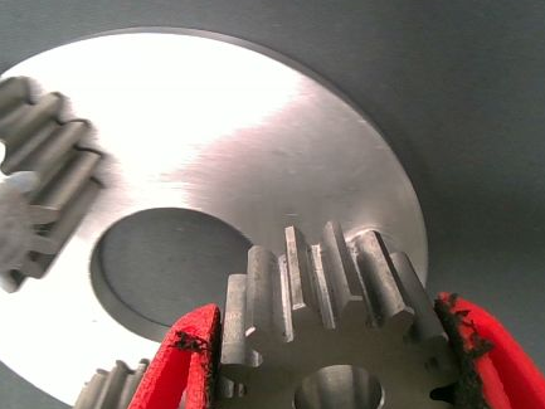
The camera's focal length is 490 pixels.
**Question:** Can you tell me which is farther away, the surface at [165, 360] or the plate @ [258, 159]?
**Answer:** plate @ [258, 159]

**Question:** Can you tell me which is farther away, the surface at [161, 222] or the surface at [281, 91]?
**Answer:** surface at [161, 222]

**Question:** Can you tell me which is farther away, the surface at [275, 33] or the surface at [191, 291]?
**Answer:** surface at [191, 291]

